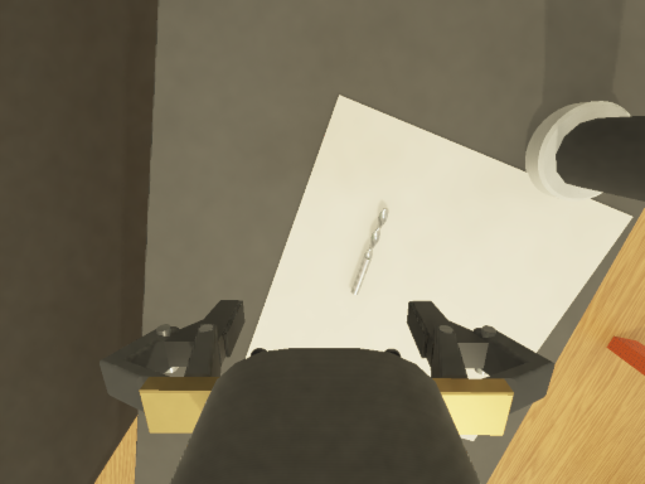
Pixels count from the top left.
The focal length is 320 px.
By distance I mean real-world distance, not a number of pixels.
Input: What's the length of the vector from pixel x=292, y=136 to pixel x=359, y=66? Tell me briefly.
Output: Approximately 8.7 centimetres.
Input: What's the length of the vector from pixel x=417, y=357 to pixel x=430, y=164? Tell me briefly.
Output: Approximately 23.2 centimetres.
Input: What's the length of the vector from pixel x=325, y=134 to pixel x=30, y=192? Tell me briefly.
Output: Approximately 51.5 centimetres.
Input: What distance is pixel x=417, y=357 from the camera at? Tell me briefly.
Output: Approximately 38.9 centimetres.
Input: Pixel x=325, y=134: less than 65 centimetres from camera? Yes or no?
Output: yes
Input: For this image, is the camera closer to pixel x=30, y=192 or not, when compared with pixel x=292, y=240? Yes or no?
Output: no
